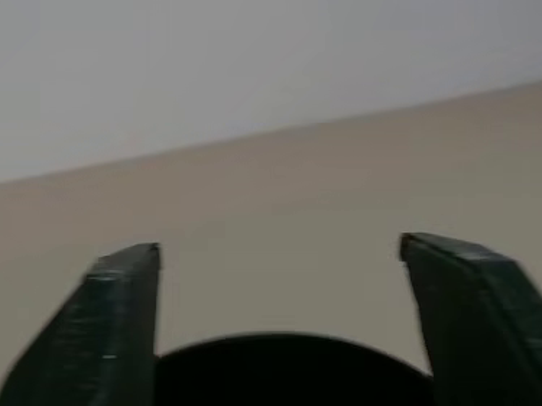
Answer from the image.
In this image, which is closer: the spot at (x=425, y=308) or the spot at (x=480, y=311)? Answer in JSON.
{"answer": "spot at (x=480, y=311)"}
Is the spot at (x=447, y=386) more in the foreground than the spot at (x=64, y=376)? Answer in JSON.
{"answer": false}
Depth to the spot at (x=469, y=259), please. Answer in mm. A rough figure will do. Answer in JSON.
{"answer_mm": 83}
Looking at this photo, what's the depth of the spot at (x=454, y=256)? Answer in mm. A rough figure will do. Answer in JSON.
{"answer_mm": 87}
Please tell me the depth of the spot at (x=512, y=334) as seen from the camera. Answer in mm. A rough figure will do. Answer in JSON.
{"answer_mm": 70}
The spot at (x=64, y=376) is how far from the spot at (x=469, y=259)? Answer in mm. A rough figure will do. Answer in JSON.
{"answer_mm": 56}
